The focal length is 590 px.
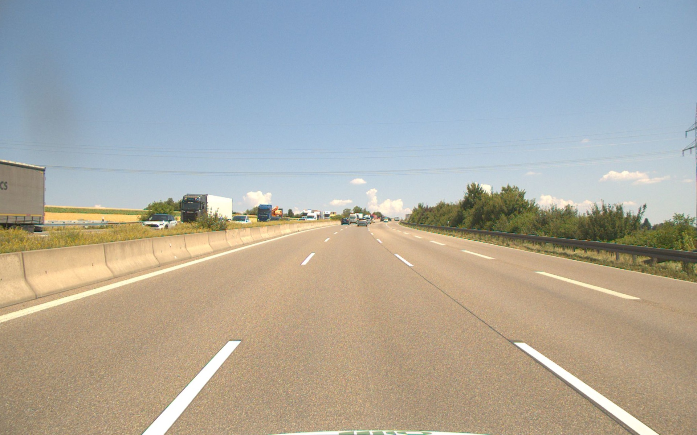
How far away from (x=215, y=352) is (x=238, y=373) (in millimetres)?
962

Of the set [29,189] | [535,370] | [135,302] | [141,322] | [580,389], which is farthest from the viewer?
[29,189]

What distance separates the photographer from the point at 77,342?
7.20 meters

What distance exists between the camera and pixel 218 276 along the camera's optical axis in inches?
593

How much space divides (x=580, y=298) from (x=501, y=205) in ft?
142

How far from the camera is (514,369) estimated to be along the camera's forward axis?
6.20 meters

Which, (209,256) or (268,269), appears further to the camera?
(209,256)

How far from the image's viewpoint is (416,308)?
10.3 m

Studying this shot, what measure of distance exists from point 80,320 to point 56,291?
9.68 feet

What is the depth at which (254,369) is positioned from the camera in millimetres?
5991

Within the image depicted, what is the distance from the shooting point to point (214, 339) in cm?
738

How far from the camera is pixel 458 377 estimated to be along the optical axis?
5.78m

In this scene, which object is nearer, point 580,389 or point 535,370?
point 580,389

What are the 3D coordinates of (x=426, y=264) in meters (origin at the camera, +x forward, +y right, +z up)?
(20.64, 2.53, -1.69)

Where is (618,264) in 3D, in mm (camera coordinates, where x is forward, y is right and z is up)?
(21091, 9496, -1715)

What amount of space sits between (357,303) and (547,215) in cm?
3396

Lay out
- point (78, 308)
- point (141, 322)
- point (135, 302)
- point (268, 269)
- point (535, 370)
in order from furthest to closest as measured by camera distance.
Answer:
point (268, 269) → point (135, 302) → point (78, 308) → point (141, 322) → point (535, 370)

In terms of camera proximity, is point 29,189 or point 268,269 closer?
point 268,269

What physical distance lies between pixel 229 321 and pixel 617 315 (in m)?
6.46

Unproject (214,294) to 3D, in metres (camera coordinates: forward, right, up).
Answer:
(11.74, -2.80, -1.53)

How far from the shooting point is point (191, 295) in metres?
11.5

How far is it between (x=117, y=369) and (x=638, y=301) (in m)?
9.95

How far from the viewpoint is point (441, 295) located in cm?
1203
